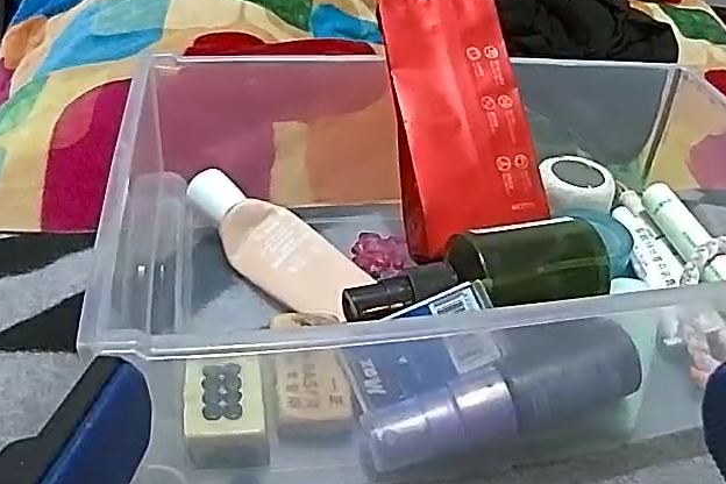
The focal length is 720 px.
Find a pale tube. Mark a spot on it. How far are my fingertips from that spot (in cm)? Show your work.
Where the fingertips would meet: pixel (428, 352), depth ≈ 13.1 cm
Pale tube: pixel (272, 248), depth ≈ 27.1 cm
Ahead = object depth - fingertip depth = 27.1 - 13.1 = 14.0 cm
Right of the fingertips ≈ -6.0 cm
Down from the fingertips ≈ -0.3 cm
Total distance = √(ahead² + right² + down²) = √(14.0² + (-6.0)² + (-0.3)²) = 15.2 cm
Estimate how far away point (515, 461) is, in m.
0.21
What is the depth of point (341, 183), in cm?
31.5
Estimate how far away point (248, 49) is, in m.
0.56
